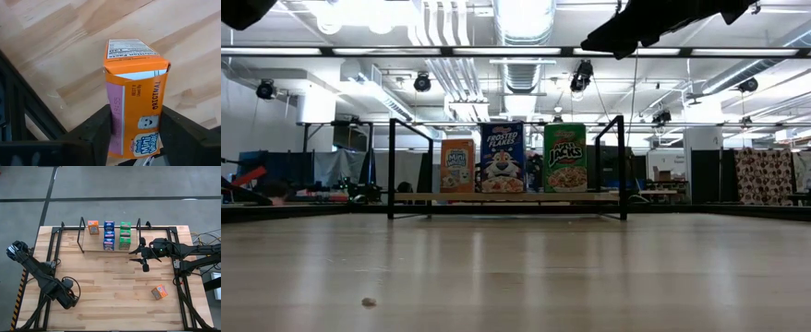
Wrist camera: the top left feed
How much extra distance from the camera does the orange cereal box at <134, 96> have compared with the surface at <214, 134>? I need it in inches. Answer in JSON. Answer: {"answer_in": 1.0}
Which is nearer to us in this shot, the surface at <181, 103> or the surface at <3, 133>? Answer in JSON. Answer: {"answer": "surface at <3, 133>"}
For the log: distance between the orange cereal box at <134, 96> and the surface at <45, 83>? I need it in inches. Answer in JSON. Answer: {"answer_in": 7.0}
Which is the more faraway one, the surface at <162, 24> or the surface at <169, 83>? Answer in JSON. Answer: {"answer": "surface at <169, 83>"}
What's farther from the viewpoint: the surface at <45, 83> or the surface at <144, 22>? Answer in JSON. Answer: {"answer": "surface at <45, 83>"}
